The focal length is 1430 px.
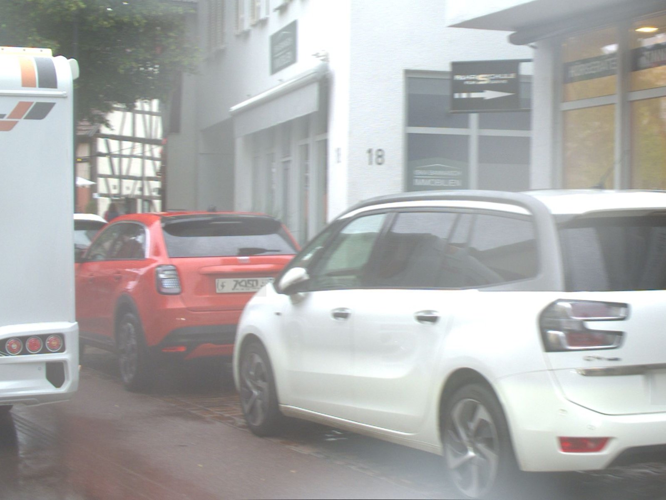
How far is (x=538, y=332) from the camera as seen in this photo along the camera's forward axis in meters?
6.87

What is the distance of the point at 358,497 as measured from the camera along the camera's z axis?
772cm

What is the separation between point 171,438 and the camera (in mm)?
9723

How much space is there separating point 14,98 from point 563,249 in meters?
3.95

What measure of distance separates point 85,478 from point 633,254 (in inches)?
158

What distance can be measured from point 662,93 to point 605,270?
5.70 metres

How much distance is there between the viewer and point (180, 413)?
10850 millimetres

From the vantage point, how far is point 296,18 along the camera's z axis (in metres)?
20.9

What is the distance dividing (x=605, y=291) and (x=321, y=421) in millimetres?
2755

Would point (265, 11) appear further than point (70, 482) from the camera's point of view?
Yes

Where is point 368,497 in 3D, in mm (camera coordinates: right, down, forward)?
(194, 1332, 7742)

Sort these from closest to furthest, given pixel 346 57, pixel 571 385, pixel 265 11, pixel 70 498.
pixel 571 385, pixel 70 498, pixel 346 57, pixel 265 11

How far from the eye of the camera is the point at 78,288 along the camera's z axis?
30.6ft

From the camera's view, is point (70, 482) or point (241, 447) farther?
point (241, 447)

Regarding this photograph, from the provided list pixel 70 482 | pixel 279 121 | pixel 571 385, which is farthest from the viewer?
pixel 279 121

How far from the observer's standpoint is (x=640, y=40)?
12.4 meters

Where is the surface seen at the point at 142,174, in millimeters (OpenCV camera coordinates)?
(-7909, -3105, 59165)

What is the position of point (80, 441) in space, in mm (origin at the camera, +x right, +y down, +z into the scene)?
(-1710, 1281, 9668)

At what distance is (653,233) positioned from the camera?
270 inches

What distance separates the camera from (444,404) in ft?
24.8

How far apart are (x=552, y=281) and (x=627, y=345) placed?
46cm

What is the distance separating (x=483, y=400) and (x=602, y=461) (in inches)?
31.6

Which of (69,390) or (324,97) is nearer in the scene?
(69,390)
